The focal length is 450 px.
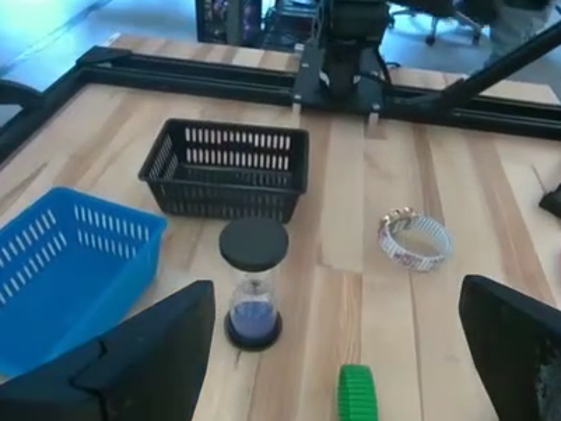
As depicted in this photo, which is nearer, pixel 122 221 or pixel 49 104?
pixel 122 221

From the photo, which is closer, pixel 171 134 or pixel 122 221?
pixel 122 221

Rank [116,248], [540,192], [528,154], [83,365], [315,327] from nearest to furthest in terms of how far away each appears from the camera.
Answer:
[83,365], [315,327], [116,248], [540,192], [528,154]

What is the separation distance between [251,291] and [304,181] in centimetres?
14.0

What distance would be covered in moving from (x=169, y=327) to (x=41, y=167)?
50.5 centimetres

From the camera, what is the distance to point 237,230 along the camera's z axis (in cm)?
30.9

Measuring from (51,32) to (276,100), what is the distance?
2.853 m

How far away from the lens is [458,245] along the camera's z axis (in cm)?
44.8

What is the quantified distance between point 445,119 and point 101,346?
62.7cm

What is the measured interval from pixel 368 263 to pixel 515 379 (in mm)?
345

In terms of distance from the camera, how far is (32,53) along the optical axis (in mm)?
2682

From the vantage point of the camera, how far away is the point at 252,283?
0.322m

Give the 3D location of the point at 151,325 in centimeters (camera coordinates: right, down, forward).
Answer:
(-2.2, 2.0, 7.9)

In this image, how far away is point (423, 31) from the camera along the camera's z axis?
10.054 feet

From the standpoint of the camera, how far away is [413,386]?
33.1 cm

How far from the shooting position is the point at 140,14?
127.02 inches

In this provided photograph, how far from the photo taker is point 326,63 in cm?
61.0

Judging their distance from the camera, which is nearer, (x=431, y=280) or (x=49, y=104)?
(x=431, y=280)

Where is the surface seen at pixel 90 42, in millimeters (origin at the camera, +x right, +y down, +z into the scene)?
(-1161, -1028, 2833)

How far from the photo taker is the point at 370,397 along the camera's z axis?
0.284 metres

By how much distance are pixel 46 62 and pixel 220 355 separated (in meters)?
2.774

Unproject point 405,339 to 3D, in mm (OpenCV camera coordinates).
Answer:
(102, 105, 362)

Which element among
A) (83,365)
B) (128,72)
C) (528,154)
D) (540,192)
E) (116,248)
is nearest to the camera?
(83,365)
